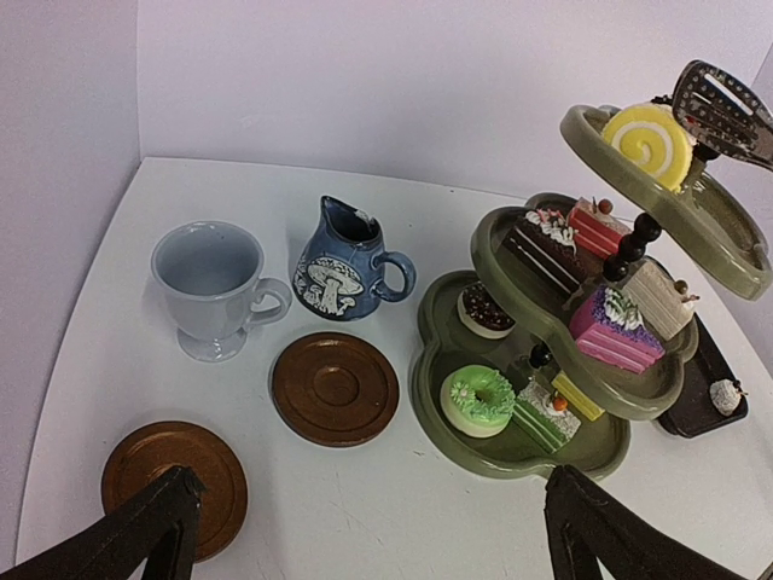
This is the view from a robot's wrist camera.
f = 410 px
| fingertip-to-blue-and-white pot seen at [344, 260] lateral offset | left 3 cm |
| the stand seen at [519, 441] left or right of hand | right |
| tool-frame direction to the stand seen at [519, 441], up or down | down |
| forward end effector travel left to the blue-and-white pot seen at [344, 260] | 28 cm |
